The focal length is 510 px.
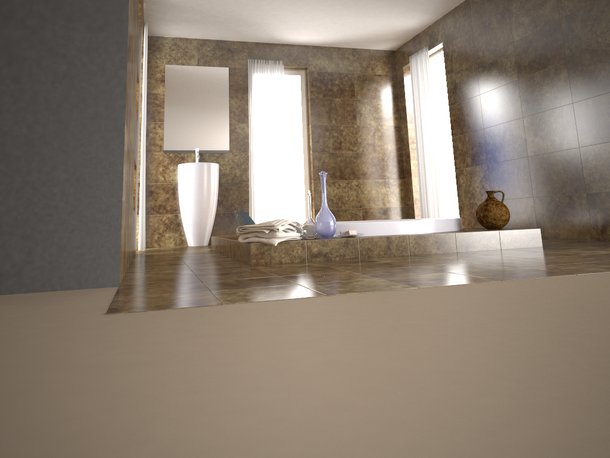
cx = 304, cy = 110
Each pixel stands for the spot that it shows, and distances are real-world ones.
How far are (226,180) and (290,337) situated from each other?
5147 mm

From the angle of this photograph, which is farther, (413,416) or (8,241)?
(8,241)

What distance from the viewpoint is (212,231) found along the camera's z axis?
6.00 m

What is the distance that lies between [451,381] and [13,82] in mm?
2111

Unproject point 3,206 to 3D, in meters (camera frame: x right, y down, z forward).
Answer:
(-1.22, 0.39, 2.09)

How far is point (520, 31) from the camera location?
4.73m

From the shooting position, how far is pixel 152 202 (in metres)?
5.87

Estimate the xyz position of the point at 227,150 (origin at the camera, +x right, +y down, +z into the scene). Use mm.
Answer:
(-941, 485, 6231)

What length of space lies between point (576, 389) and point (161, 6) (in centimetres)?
531

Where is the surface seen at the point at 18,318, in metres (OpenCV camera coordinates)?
(-0.82, 0.60, 1.48)

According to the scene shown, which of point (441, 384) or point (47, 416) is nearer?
point (47, 416)

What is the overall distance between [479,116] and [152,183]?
12.1ft

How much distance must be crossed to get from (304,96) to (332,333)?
570 centimetres

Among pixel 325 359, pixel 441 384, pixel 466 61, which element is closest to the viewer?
pixel 441 384

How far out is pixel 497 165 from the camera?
5.00m

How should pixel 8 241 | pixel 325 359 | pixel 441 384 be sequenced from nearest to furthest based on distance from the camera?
pixel 441 384 → pixel 325 359 → pixel 8 241

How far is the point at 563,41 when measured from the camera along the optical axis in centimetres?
422

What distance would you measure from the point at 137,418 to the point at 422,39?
616 centimetres

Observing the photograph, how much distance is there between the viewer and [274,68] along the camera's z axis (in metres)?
6.63

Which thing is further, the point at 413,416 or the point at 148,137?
the point at 148,137

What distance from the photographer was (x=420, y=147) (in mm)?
6349

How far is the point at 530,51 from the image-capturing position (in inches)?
181

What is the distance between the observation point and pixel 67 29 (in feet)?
7.57
